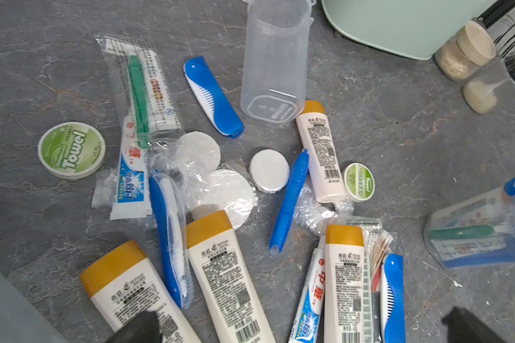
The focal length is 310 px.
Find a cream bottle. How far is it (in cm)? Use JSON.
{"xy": [244, 332], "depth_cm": 24.7}
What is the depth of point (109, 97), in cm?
29.7
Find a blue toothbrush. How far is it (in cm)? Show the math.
Location: (210, 96)
Edges: (189, 60), (235, 137)
Span in the image = √((235 − 189)² + (137 − 60)²) = 90 px
Real span ≈ 9.8 cm
Depth = focal length × real span / span in the image = 310 × 9.8 / 90 = 33.8 cm
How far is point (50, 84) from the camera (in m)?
0.277
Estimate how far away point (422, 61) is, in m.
0.580
